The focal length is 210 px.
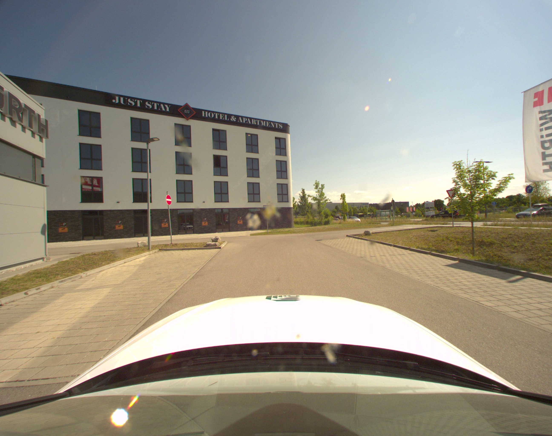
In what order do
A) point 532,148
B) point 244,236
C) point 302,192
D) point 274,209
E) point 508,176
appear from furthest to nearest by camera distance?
point 302,192 → point 274,209 → point 244,236 → point 508,176 → point 532,148

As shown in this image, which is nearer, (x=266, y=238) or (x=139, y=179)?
(x=266, y=238)

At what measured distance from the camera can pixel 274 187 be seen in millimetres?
27920

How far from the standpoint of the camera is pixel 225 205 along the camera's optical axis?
25203mm

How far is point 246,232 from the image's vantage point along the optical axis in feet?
74.6

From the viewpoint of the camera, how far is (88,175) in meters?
19.9

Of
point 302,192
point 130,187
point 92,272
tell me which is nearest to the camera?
point 92,272

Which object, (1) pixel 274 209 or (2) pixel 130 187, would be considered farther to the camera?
(1) pixel 274 209

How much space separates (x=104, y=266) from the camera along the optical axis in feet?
22.1

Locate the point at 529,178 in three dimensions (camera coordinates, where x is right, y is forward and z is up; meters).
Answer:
(10.23, 8.45, 1.56)

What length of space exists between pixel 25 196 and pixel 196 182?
1635cm

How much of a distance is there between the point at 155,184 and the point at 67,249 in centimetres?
1036

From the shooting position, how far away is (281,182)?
28.3 meters

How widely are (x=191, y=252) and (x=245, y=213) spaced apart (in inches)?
646

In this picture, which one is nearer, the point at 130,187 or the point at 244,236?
the point at 244,236

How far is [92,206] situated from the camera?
1999cm

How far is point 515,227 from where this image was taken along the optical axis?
12492 mm

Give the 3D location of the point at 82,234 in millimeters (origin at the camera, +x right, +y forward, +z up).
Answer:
(-18853, 19746, -1624)

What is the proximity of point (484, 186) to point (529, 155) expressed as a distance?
6.31ft

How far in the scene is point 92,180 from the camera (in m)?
20.3

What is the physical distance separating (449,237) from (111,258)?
60.2 ft

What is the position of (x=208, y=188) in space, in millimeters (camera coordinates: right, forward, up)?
(-8437, 24420, 3309)

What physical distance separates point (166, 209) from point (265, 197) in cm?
1174
